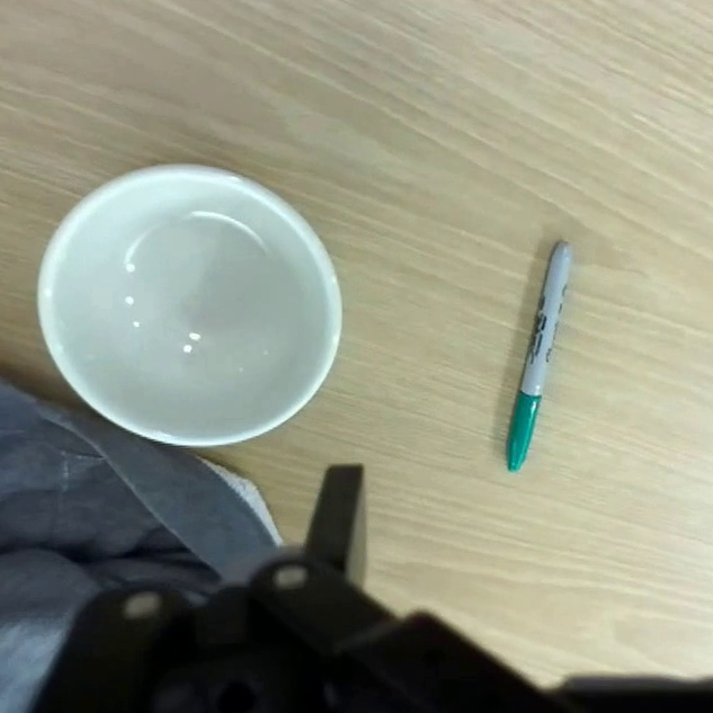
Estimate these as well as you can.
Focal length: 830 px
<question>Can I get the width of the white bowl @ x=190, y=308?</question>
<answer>Somewhere near 12.8 centimetres.</answer>
